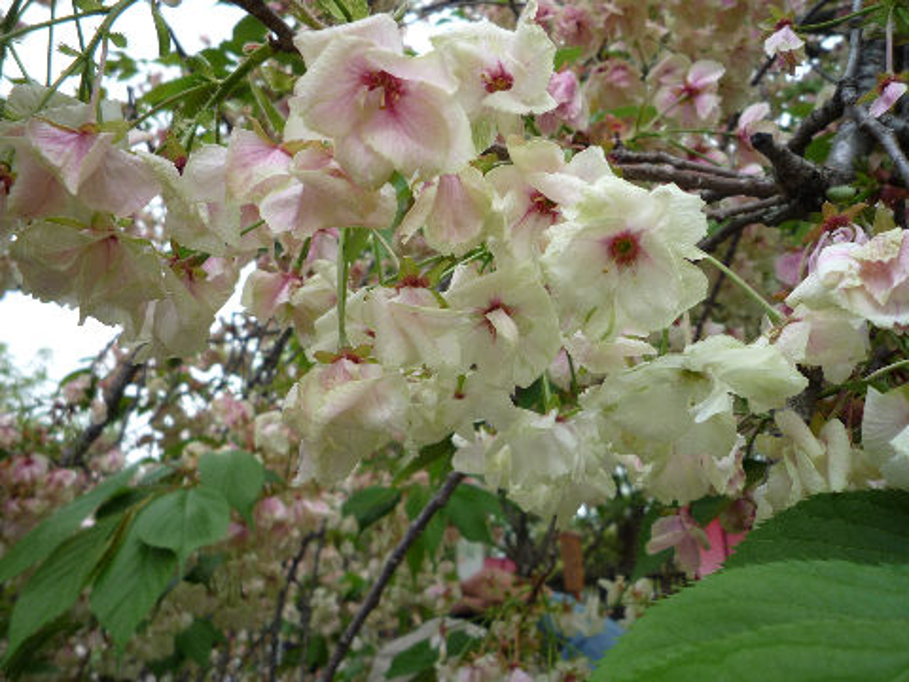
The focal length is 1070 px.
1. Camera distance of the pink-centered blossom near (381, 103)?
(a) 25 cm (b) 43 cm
a
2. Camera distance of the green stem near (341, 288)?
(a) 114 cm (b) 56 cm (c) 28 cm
c
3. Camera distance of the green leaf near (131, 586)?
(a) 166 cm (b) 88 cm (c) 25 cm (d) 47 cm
d
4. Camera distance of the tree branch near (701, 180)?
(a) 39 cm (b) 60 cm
a
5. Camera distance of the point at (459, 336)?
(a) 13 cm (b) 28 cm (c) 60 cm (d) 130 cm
b
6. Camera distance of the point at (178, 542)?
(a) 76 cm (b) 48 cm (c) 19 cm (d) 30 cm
b
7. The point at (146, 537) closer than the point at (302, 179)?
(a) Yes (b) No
b
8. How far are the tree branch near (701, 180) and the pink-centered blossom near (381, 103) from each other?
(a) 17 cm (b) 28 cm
a
